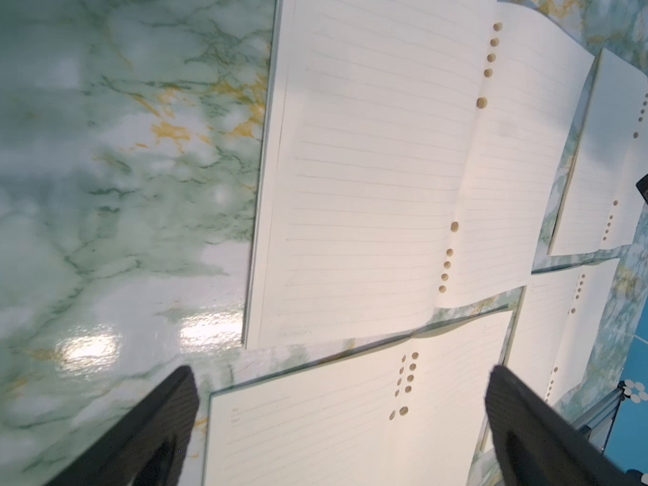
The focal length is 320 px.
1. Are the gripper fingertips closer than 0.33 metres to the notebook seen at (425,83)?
yes
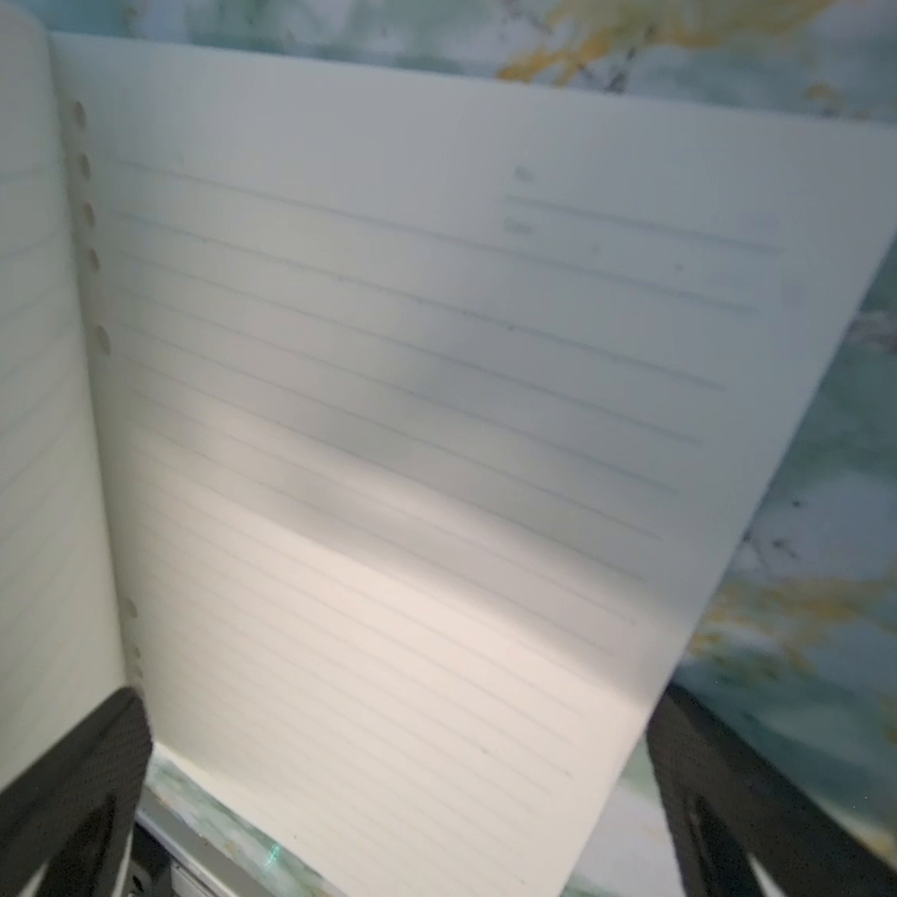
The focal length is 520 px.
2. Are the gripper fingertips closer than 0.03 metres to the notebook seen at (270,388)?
no
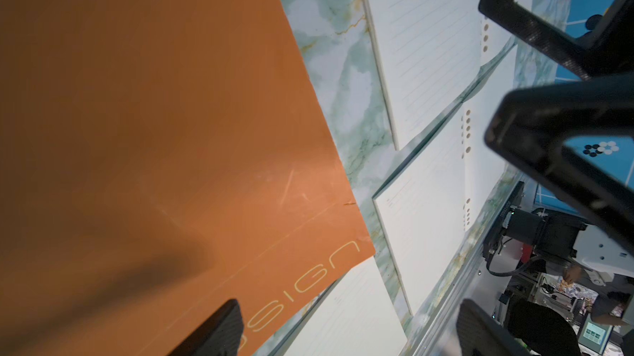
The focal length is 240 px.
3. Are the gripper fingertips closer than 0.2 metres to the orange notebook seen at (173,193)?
yes
